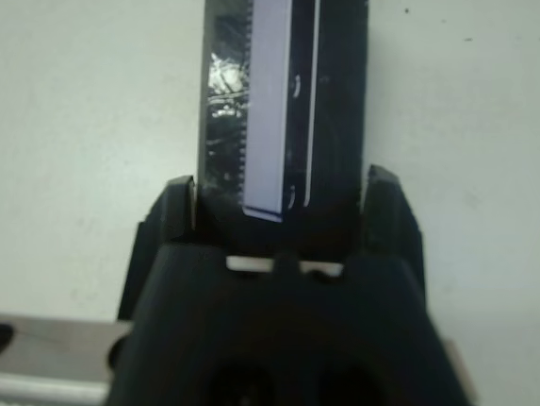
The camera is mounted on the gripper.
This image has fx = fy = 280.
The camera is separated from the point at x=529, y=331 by 11.5 centimetres.
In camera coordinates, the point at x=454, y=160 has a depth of 13.1 centimetres.
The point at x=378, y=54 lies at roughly 14.3 centimetres from the camera.
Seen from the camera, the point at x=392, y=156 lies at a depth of 13.3 centimetres.
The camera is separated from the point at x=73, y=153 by 14.3 centimetres.
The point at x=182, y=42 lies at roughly 15.3 centimetres from the camera.
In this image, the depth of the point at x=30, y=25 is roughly 15.9 centimetres.
